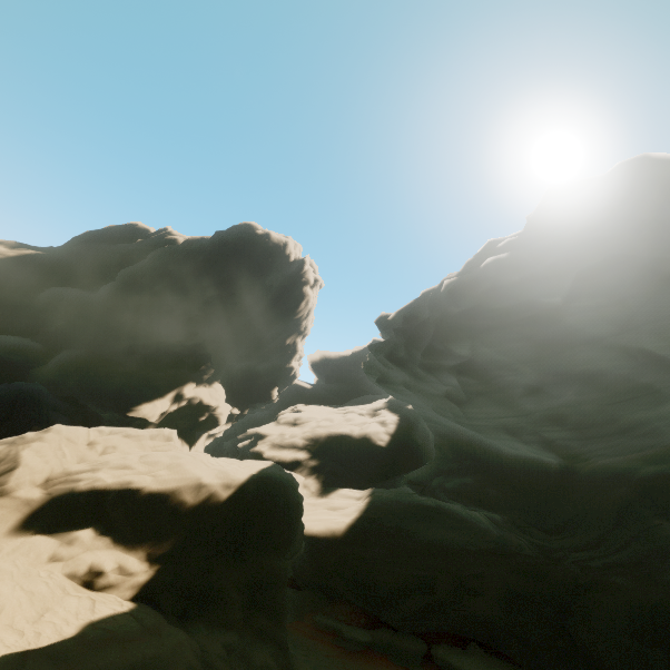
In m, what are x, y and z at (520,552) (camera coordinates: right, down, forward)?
(9.49, 11.18, 18.28)

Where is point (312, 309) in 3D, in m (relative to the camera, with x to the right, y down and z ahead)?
(-3.12, -3.34, 47.78)

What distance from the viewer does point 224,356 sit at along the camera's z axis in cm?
3902

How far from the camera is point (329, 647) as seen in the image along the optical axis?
664 inches

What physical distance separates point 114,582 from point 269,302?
3500cm

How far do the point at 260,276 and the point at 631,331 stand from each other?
114 feet

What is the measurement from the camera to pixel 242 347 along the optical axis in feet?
139

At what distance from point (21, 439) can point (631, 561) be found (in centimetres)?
2562

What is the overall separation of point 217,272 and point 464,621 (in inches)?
1284

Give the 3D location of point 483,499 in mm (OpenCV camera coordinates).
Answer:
(6999, 7764, 16830)

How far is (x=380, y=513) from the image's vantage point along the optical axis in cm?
2249

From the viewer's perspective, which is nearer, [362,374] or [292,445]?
[292,445]

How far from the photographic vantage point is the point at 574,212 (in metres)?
11.2

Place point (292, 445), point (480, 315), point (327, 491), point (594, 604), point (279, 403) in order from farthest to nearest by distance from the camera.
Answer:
point (279, 403) > point (292, 445) > point (327, 491) > point (594, 604) > point (480, 315)

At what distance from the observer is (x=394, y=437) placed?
107 ft

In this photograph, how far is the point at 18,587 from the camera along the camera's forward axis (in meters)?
5.90

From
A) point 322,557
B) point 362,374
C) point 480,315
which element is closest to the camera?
point 480,315

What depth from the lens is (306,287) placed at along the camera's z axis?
4361 cm

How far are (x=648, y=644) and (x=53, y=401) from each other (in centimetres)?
3397

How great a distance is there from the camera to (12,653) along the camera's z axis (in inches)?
184

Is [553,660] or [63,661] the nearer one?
[63,661]

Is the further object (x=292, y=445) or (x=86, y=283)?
(x=86, y=283)

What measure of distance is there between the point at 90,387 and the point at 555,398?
29.6 metres
